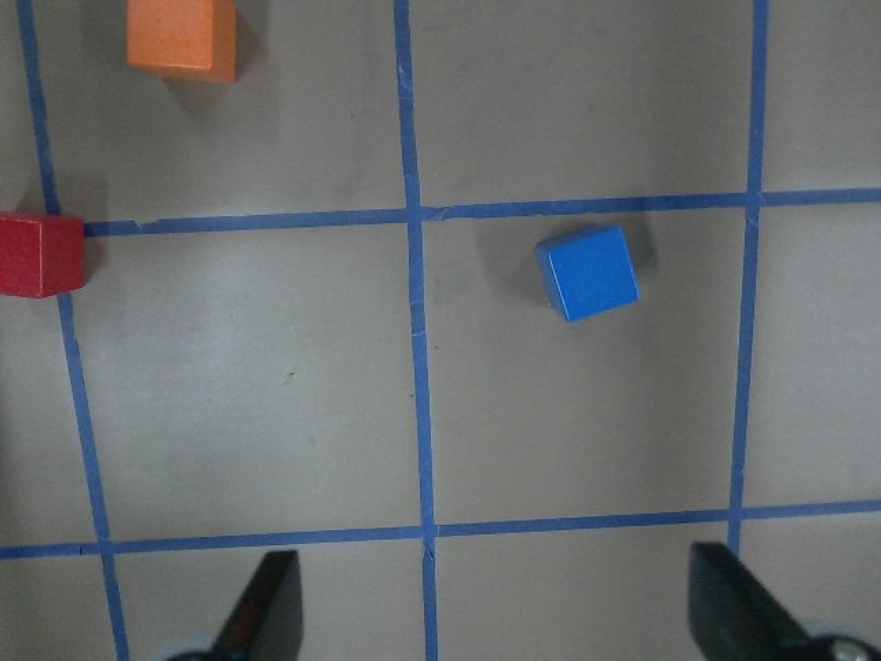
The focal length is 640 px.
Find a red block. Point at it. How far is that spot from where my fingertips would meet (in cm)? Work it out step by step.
Where the fingertips would meet: pixel (490, 562), depth ≈ 16.0 cm
Red block: pixel (41, 247), depth ≈ 39.0 cm
Forward = object depth − fingertip depth = 39.0 − 16.0 = 23.0 cm
Right of the fingertips ≈ -25.7 cm
Down from the fingertips ≈ -11.0 cm
Straight-line distance = √(forward² + right² + down²) = √(23.0² + (-25.7)² + (-11.0)²) = 36.2 cm
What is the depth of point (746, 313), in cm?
46.2
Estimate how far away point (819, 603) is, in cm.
52.0
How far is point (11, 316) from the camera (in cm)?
44.8
